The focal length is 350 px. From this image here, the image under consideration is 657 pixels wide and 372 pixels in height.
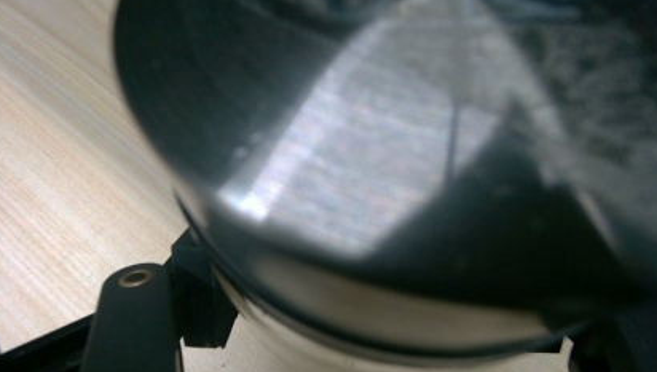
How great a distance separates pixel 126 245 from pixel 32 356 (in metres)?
0.173

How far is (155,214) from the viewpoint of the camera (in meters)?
0.224

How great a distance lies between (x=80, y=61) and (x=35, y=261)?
0.147 meters

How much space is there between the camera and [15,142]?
0.230m

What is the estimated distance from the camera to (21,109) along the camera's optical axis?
23.8cm

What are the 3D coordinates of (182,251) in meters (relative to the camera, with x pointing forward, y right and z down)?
(0.077, -0.033, 0.015)

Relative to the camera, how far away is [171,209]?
8.92 inches

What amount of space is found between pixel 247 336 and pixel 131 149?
14.9cm

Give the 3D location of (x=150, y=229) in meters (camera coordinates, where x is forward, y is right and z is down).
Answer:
(0.221, -0.114, 0.028)

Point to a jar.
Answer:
(388, 203)

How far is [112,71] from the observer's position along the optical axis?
25.4 cm

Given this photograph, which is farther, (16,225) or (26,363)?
(16,225)

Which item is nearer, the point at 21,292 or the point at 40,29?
the point at 21,292

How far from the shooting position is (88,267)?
0.209 m

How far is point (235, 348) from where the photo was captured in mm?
188

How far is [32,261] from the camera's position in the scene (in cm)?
20.7

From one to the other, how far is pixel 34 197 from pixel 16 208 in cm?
1.1

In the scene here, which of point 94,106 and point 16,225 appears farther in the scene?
point 94,106
